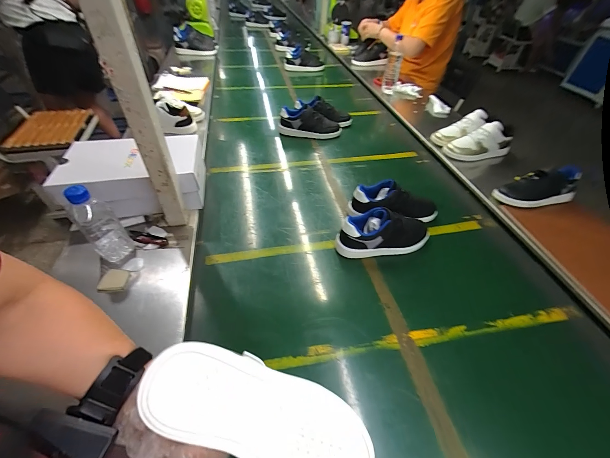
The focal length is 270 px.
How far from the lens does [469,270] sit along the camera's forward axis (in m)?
0.628

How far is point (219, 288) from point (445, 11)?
1999 mm

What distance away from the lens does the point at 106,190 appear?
582mm

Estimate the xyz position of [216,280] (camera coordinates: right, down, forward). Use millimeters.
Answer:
(-186, 108, 568)

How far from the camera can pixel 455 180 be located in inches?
33.88

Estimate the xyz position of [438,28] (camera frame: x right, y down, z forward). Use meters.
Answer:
(0.818, -1.231, 1.651)

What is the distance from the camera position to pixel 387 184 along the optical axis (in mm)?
677

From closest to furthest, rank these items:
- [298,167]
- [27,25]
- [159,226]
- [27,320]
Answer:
[27,320]
[159,226]
[298,167]
[27,25]

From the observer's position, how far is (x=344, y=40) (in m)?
1.865

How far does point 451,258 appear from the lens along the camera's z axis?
645 mm

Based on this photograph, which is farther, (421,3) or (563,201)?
(421,3)

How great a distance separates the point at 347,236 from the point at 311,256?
9.5 cm

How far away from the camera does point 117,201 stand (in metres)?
0.600

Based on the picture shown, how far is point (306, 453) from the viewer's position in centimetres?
22.7

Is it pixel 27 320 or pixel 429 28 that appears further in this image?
pixel 429 28

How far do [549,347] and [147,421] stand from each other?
2.144ft

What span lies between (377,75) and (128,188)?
1.513 m

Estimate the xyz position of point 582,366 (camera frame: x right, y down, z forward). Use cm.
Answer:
(49.8, 24.6, 48.3)

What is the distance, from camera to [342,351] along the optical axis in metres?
0.473

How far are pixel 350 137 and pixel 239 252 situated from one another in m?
0.684

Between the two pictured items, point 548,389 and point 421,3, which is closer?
point 548,389

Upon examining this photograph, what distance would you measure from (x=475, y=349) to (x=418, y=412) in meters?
0.204

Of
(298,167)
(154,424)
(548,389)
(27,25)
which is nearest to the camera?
(154,424)
